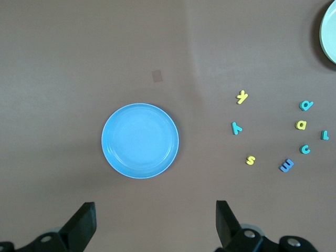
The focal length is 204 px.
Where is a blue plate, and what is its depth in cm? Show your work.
Position in the image: (140, 140)
Endpoints: (101, 140), (179, 140)
Apparent span = 179 − 101 = 78 px
Real span ≈ 20.0 cm
Depth = focal length × real span ÷ apparent span = 204 × 20.0 ÷ 78 = 52.3 cm
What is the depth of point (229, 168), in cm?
57.1
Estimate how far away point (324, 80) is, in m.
0.558
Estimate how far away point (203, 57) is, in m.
0.532
